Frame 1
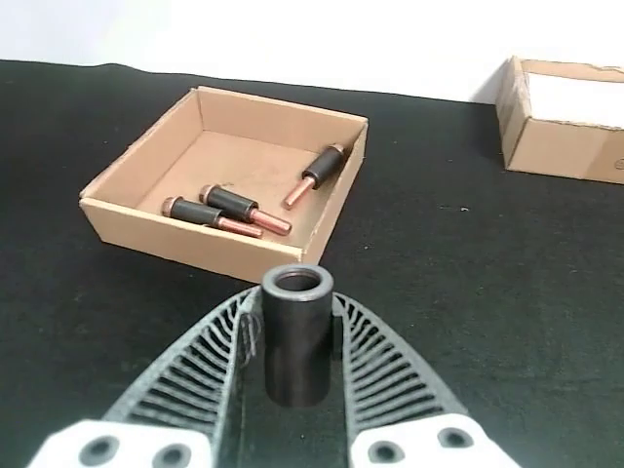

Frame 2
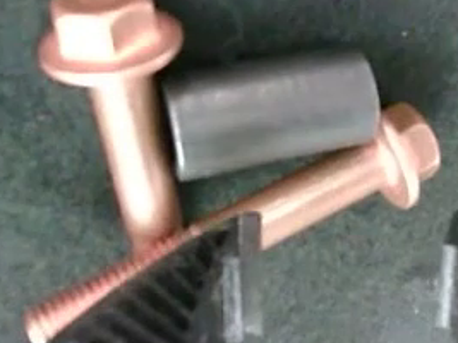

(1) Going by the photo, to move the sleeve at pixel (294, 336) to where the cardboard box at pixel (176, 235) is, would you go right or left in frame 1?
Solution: Left
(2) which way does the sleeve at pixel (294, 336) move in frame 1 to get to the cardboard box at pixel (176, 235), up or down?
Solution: Up
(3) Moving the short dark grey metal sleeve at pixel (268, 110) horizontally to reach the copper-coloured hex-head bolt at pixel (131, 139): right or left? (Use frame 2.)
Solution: Left
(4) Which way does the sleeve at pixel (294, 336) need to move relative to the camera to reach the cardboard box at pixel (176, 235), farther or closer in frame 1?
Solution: Farther
